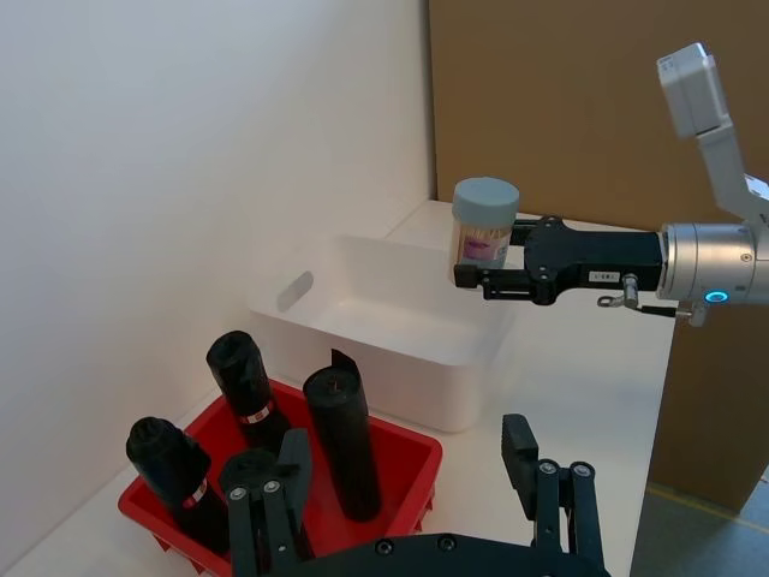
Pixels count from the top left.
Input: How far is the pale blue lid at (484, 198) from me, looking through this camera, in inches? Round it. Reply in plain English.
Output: The camera is separated from the pale blue lid at (484, 198) by 14 in.
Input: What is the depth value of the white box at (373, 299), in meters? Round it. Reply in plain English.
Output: The z-distance from the camera to the white box at (373, 299) is 0.71 m.
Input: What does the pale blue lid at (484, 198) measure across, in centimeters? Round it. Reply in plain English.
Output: To grasp the pale blue lid at (484, 198), the gripper must open about 5 cm.
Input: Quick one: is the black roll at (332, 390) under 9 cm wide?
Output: yes
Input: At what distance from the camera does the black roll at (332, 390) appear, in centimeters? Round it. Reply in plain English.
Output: The black roll at (332, 390) lies at roughly 37 cm from the camera.
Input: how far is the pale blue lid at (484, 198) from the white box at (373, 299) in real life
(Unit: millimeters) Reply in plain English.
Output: The actual distance between the white box at (373, 299) and the pale blue lid at (484, 198) is close to 376 mm.
